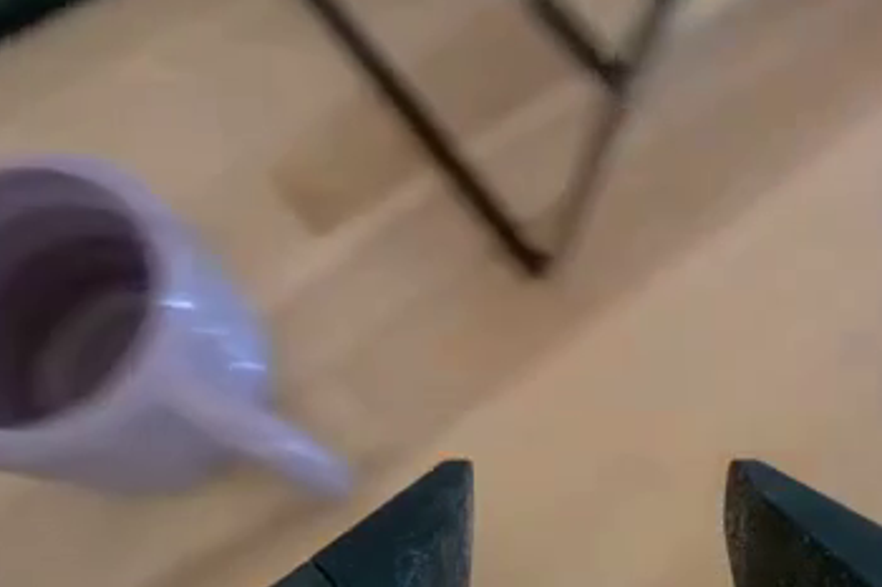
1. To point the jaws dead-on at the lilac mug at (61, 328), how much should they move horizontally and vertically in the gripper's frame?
Left: 174 millimetres, down: 36 millimetres.
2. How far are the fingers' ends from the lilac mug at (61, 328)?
Approx. 249 millimetres.
